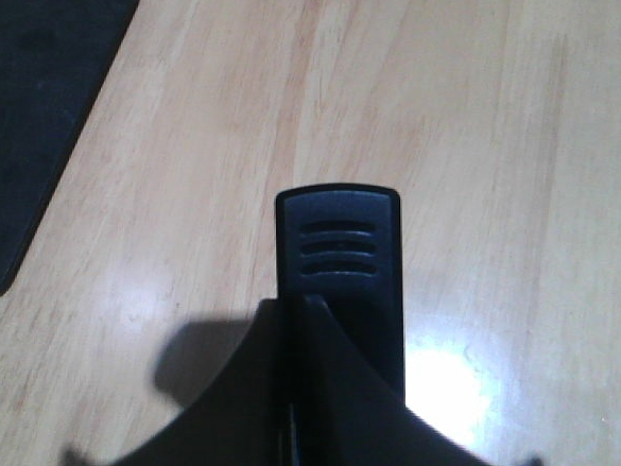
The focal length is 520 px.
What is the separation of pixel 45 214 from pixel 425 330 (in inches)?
6.33

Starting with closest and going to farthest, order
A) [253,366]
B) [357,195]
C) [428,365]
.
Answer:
1. [253,366]
2. [357,195]
3. [428,365]

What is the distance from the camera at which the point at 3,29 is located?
0.229 m

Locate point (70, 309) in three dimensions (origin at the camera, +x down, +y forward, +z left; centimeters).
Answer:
(3.2, 22.2, 10.2)

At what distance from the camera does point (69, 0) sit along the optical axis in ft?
0.772

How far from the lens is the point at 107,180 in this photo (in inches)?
9.15

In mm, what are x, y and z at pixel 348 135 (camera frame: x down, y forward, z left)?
(-45, 242, -18)

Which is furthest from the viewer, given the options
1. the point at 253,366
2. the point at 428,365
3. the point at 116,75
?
the point at 116,75

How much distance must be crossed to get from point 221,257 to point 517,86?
155 millimetres

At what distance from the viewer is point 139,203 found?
23.9 centimetres

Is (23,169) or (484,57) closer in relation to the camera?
(23,169)

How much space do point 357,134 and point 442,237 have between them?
61 millimetres

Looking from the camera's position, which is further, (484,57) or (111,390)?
(484,57)

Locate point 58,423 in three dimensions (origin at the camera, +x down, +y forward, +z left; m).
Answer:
(0.077, 0.215, 0.102)

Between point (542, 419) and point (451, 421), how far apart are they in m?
0.032

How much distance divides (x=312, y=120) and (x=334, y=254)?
0.124 meters

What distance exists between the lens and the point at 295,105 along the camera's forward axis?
0.819ft

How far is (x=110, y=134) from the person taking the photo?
0.234 m

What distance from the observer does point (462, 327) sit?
0.693 ft

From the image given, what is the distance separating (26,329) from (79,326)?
0.020 m

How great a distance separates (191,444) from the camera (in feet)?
0.215

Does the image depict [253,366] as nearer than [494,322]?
Yes

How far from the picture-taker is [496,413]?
20.1cm
